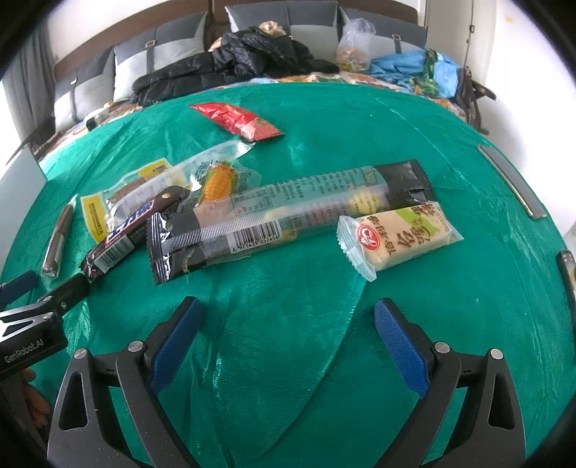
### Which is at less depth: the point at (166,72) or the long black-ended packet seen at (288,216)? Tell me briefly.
It looks like the long black-ended packet seen at (288,216) is nearer.

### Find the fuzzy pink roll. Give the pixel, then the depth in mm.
This image doesn't seem to have a fuzzy pink roll in it.

